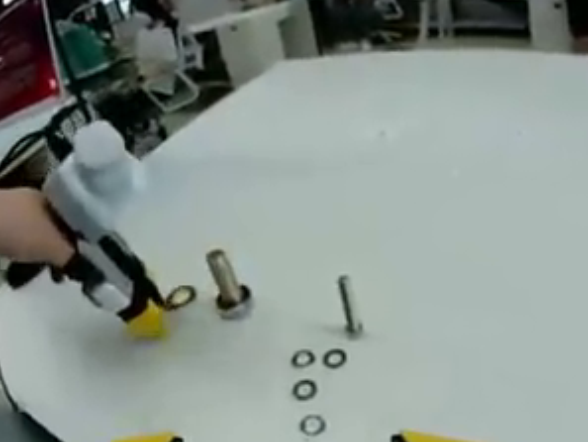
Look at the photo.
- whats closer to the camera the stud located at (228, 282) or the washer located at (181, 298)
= stud
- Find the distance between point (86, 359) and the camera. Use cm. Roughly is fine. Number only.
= 37
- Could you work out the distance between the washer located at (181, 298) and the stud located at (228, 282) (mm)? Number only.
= 88
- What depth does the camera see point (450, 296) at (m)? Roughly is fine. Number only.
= 0.34
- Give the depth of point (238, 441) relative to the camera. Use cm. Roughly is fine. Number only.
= 27
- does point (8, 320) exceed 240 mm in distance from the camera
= yes
